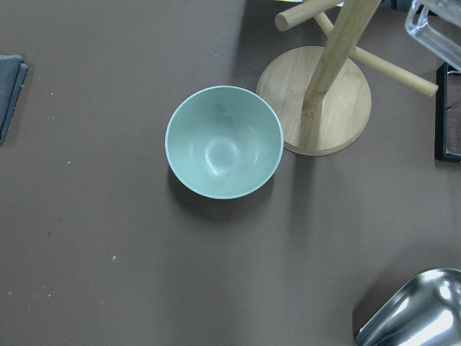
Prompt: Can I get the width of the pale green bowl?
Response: 13.4 centimetres wide.

